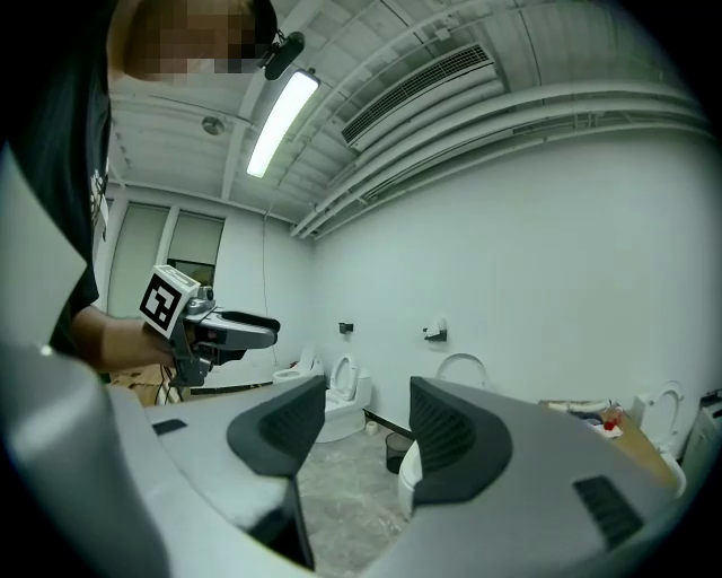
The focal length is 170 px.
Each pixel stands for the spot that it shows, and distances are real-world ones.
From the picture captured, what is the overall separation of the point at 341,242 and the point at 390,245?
3.164ft

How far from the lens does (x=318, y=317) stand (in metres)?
2.761

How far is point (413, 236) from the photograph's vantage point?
62.89 inches

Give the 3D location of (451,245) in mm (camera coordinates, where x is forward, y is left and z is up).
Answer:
(1313, -757, 407)

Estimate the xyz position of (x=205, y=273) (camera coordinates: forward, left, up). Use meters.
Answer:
(2.075, 2.411, 0.309)

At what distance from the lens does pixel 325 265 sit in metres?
2.748

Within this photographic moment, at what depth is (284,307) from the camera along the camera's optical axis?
2682 mm

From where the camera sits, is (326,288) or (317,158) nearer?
(317,158)

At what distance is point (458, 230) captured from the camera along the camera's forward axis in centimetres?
127.4

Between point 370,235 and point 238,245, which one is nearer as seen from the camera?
point 370,235

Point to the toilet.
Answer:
(408,475)

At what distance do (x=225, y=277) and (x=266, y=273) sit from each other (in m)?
0.646

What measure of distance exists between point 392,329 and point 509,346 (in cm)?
104.0

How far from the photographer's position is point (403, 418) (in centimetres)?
146.1

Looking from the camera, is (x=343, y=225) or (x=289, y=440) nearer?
(x=289, y=440)

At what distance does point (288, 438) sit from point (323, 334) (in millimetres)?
2690

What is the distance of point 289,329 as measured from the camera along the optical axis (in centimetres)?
269.1

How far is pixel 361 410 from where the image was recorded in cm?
159.5
